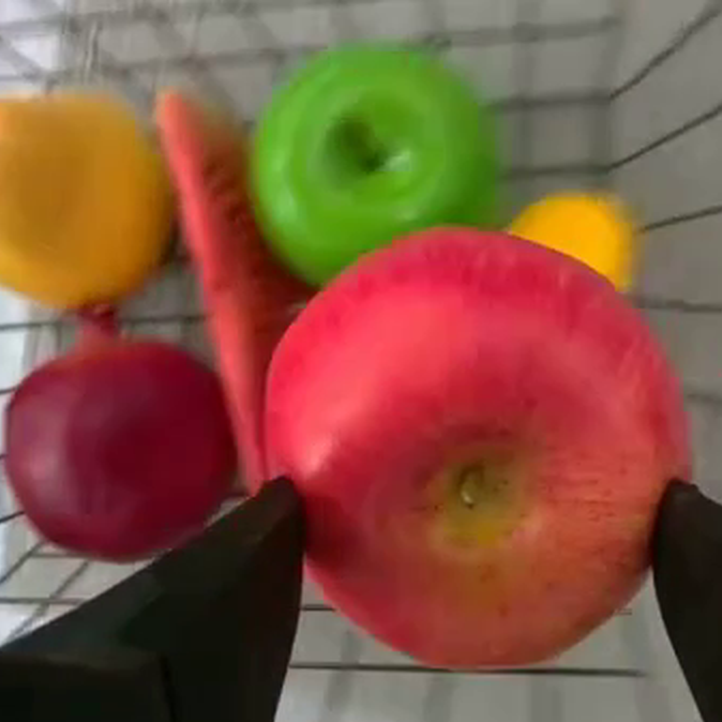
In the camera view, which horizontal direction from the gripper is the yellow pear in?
left

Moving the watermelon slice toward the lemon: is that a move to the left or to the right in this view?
right

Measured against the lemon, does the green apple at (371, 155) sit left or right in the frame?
left

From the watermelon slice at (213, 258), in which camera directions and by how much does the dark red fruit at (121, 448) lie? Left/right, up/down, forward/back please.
left by 3 cm; down by 6 cm; forward by 2 cm

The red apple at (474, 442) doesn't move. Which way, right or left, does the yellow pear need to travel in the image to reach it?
right

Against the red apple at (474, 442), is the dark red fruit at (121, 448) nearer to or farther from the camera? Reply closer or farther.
farther

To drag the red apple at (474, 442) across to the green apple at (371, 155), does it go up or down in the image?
up

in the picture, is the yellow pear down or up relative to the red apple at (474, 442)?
up

